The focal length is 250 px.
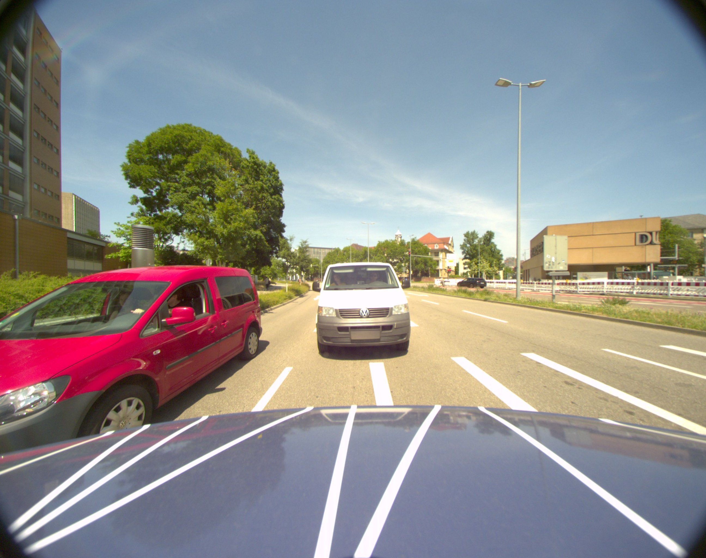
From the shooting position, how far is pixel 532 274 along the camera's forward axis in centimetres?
3969

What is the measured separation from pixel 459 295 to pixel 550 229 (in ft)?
66.1

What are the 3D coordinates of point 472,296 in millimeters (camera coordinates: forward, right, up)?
(16649, 7972, -1003)

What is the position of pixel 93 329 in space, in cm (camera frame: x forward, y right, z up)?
(337, -354, -65)

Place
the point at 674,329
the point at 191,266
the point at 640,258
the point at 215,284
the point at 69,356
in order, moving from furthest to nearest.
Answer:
the point at 191,266 → the point at 640,258 → the point at 674,329 → the point at 215,284 → the point at 69,356

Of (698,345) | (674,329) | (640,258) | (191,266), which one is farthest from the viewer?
(191,266)

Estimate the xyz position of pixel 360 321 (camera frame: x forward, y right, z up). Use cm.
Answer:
(449, 11, -71)

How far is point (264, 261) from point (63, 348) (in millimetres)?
33379

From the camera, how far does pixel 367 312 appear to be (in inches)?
173

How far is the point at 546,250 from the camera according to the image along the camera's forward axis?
37.3 ft

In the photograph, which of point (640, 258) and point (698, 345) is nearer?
point (698, 345)

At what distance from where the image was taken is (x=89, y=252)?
2125cm

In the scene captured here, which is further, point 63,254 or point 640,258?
point 640,258

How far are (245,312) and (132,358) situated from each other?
7.63 feet

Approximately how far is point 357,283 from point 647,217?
119 ft

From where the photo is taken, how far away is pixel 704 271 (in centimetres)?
1823

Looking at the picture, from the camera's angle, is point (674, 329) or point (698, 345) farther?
point (674, 329)

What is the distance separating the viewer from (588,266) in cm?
3065

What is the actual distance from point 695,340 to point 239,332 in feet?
32.6

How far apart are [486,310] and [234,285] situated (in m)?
11.1

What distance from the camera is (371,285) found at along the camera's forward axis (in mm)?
6105

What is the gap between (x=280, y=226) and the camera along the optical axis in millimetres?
31537

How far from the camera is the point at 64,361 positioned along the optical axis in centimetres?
211
